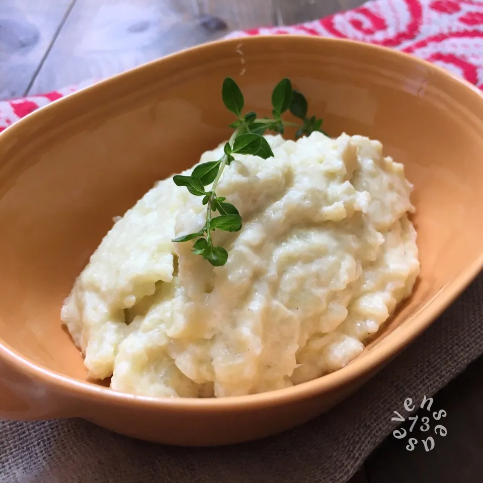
- Width across the mashed cauliflower, please. [millimetres] Tell me briefly.
- To fit around the mashed cauliflower, the fingers should spread 78 mm.
- What does the green thyme leaf at (232, 96) measure across? [millimetres] Tell me briefly.
- The physical width of the green thyme leaf at (232, 96) comes out to 7 mm.
- Give an estimate of the overall length of the mashed cauliflower. [millimetres] Tell me briefly.
- The maximum extent of the mashed cauliflower is roughly 114 mm.
- length the green thyme leaf at (232, 96) please
[millimetres] Tell me briefly.
- A ruler laid along the green thyme leaf at (232, 96) would read about 15 mm.
